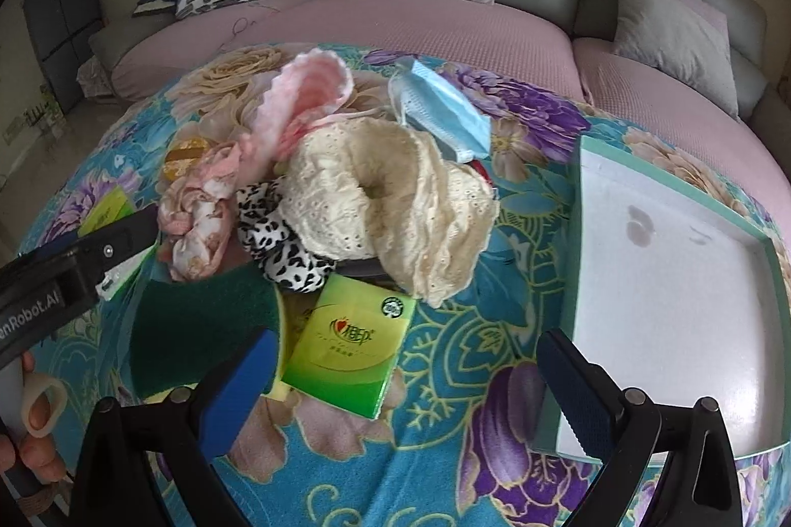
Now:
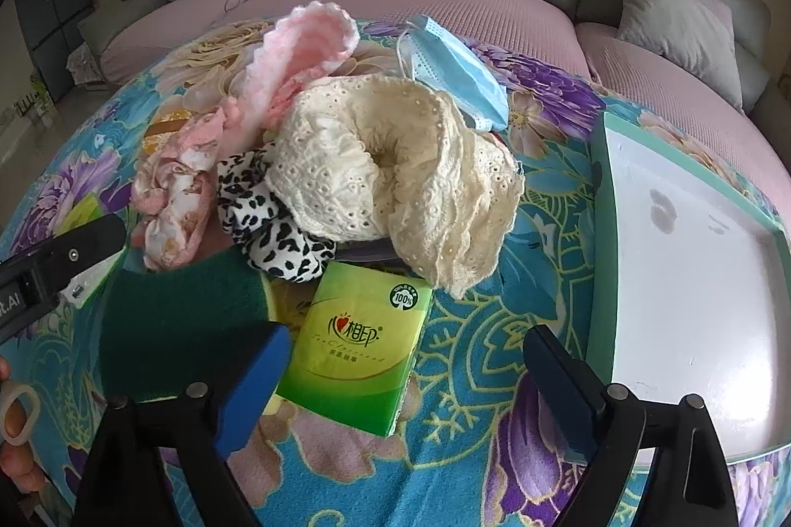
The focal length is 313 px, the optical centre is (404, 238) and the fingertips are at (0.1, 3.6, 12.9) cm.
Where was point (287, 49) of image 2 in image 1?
[293, 91]
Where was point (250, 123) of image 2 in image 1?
[262, 156]
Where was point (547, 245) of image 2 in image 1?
[521, 261]
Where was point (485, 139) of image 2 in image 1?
[463, 171]
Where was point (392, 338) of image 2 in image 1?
[382, 339]
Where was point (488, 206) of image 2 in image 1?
[467, 228]
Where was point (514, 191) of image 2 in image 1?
[489, 215]
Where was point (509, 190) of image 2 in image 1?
[485, 215]
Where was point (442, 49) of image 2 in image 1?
[427, 88]
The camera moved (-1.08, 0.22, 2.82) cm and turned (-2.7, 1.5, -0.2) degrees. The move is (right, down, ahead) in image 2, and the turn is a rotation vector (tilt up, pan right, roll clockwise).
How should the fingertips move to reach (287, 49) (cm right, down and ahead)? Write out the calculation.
Same point in image 1: (293, 91)
Lens distortion: too large to triangulate
Estimated depth ≈ 14.7 cm
Right of the camera ≈ -6.7 cm
Down from the camera ≈ -10.8 cm
Offset = (right, down, depth) − fingertips = (-6.7, -10.8, 14.7) − (0.1, 3.6, 12.9) = (-6.8, -14.4, 1.8) cm
Between the fingers? no
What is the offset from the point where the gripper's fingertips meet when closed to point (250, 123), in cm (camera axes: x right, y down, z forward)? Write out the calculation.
Same point in image 1: (262, 156)
Lens distortion: too large to triangulate
Estimated depth ≈ 15.4 cm
Right of the camera ≈ -8.8 cm
Down from the camera ≈ -6.5 cm
Offset = (right, down, depth) − fingertips = (-8.8, -6.5, 15.4) − (0.1, 3.6, 12.9) = (-8.9, -10.1, 2.5) cm
Between the fingers? no
